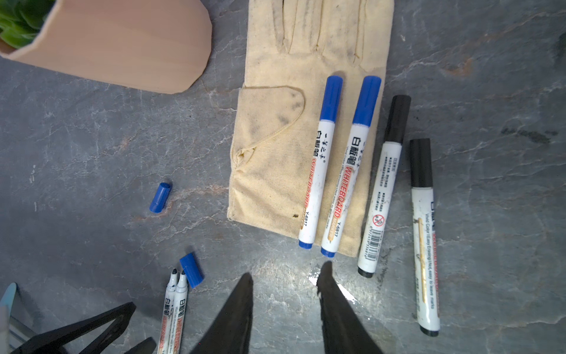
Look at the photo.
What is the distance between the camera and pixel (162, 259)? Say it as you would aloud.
Twenty-five centimetres

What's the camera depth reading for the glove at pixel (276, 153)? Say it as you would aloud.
Nineteen centimetres

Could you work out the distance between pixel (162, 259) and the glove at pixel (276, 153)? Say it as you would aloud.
Twenty centimetres

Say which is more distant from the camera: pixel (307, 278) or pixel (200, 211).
Pixel (200, 211)

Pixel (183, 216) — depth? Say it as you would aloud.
Twenty-four centimetres

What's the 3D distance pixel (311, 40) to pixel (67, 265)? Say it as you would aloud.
Forty-nine centimetres

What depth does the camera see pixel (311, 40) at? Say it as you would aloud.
Seventeen centimetres

